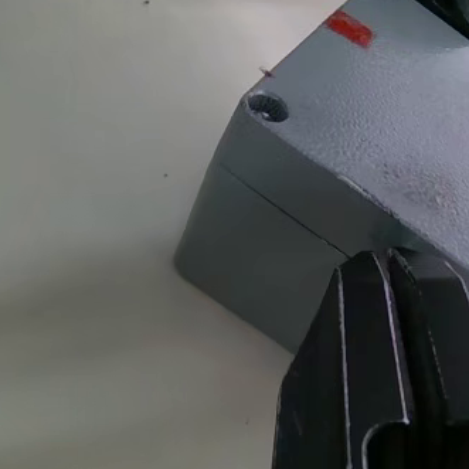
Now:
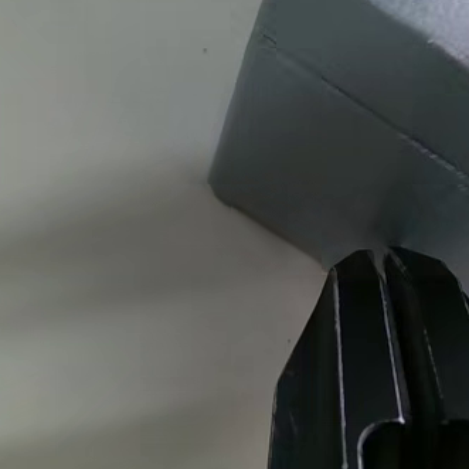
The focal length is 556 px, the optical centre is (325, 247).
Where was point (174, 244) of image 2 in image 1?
[143, 315]
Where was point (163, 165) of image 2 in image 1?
[135, 246]
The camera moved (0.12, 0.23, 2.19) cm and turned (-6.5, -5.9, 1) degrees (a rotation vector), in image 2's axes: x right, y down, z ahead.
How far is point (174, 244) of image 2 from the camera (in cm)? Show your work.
Same point in image 1: (143, 315)
Lens distortion: small
Corrected for the turn = (143, 315) rotated by (6.5, 5.9, -1) degrees = (206, 253)
Disparity in x = 206 - 174 = 32 px
Pixels from centre = 206 - 325 = -119 px
Depth = (focal length × move right - pixels from centre × move ahead) / disparity = (556 × 0.12 - (-119) × 2.19) / 32 = (66.72 - (-260.61)) / 32 = 327.33 / 32 = 10.2 cm
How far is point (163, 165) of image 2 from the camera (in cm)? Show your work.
Same point in image 1: (135, 246)
Lens distortion: small
Corrected for the turn = (135, 246) rotated by (6.5, 5.9, -1) degrees = (196, 186)
Disparity in x = 196 - 163 = 33 px
Pixels from centre = 196 - 325 = -129 px
Depth = (focal length × move right - pixels from centre × move ahead) / disparity = (556 × 0.12 - (-129) × 2.19) / 33 = (66.72 - (-282.51)) / 33 = 349.23 / 33 = 10.6 cm
